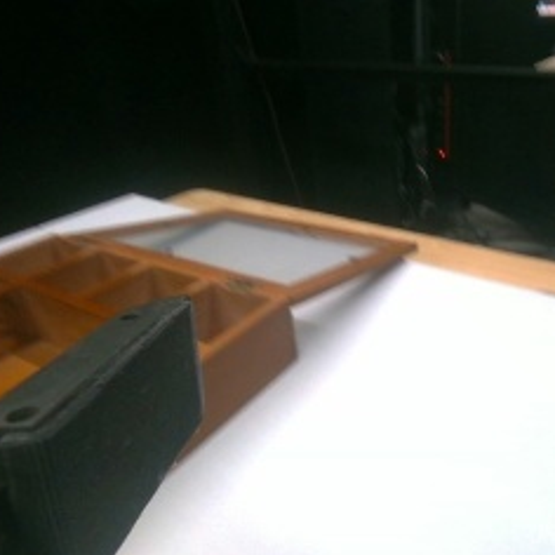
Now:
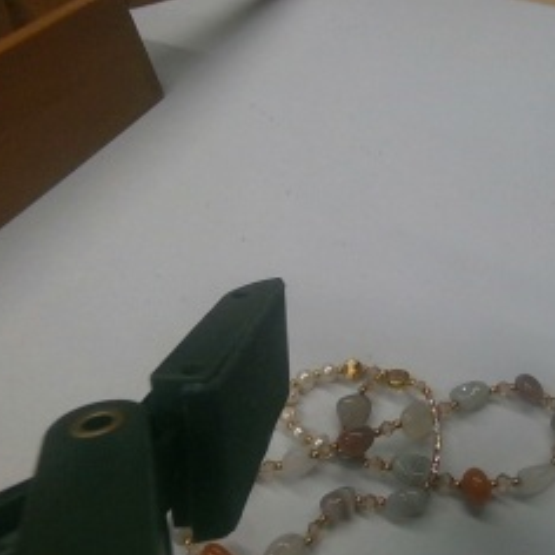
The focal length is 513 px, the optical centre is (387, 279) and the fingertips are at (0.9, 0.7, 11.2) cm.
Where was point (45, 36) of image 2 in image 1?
[247, 331]
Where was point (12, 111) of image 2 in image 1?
[219, 378]
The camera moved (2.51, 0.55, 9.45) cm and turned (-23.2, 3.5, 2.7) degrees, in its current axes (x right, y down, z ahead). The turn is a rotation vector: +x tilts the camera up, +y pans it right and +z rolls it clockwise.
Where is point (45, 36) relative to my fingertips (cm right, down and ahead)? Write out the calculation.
Match in image 1: (247, 331)
Lens distortion: small
Without the rotation = (247, 331) rotated by (23.2, -3.5, -2.7) degrees = (204, 125)
Parallax in x = 204 - 45 = 159 px
Pixels from centre = 204 - 387 = -183 px
Depth = (focal length * move right - pixels from centre * move ahead) / parallax = (513 * 2.51 - (-183) * 9.45) / 159 = (1287.63 - (-1729.35)) / 159 = 3016.98 / 159 = 19.0 cm
Right of the camera ~ -12.8 cm
Down from the camera ~ -9.1 cm
Offset = (right, down, depth) - fingertips = (-12.8, -9.1, 19.0) - (0.9, 0.7, 11.2) = (-13.7, -9.8, 7.8) cm
Between the fingers? no
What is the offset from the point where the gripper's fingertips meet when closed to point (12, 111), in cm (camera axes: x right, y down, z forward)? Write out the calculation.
Match in image 1: (219, 378)
Lens distortion: small
Without the rotation = (219, 378) rotated by (23.2, -3.5, -2.7) degrees = (183, 176)
Parallax in x = 183 - 12 = 171 px
Pixels from centre = 183 - 387 = -204 px
Depth = (focal length * move right - pixels from centre * move ahead) / parallax = (513 * 2.51 - (-204) * 9.45) / 171 = (1287.63 - (-1927.8)) / 171 = 3215.43 / 171 = 18.8 cm
Right of the camera ~ -13.9 cm
Down from the camera ~ -6.2 cm
Offset = (right, down, depth) - fingertips = (-13.9, -6.2, 18.8) - (0.9, 0.7, 11.2) = (-14.8, -6.9, 7.6) cm
Between the fingers? no
